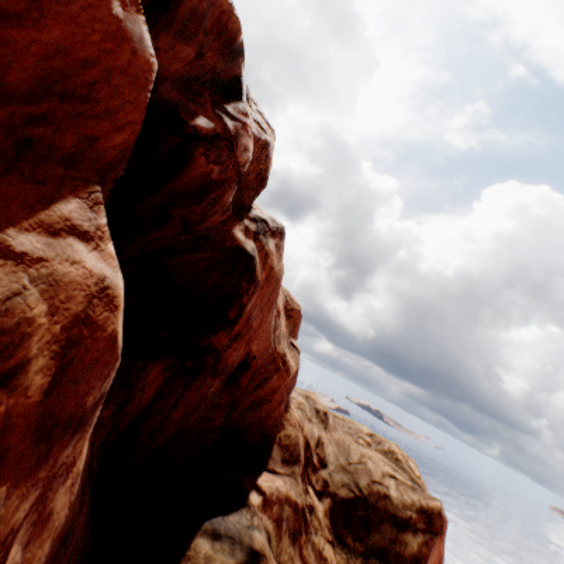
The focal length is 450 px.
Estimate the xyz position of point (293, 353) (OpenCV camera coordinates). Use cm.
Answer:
(30, 243, 1643)

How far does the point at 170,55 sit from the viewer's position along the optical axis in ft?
23.4

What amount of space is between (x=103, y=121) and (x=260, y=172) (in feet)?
21.9

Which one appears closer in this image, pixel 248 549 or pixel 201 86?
pixel 201 86

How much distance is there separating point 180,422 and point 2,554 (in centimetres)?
666

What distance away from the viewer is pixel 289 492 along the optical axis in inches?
484

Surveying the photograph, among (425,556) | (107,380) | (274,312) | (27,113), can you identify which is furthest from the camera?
(425,556)

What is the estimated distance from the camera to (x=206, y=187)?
8.55 m

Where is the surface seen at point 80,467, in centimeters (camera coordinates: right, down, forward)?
(-240, 215, 542)

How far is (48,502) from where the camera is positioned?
463 centimetres

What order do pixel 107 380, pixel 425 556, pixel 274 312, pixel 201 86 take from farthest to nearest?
1. pixel 425 556
2. pixel 274 312
3. pixel 201 86
4. pixel 107 380

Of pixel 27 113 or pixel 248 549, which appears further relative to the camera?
pixel 248 549

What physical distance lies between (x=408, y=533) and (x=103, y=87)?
1602cm

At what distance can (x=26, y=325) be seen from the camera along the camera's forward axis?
11.9 feet

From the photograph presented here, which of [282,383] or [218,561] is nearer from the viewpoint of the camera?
[218,561]

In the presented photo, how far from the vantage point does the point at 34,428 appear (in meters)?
3.91

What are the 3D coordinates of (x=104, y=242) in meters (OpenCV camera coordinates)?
(-2.08, -0.47, 5.06)

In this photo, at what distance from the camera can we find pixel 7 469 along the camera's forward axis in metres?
3.59

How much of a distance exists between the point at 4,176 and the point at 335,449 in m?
16.5

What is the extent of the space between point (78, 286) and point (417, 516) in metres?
15.5

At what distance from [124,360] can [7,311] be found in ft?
16.1

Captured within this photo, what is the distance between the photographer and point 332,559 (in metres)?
13.9

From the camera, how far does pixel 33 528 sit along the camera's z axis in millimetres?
4435
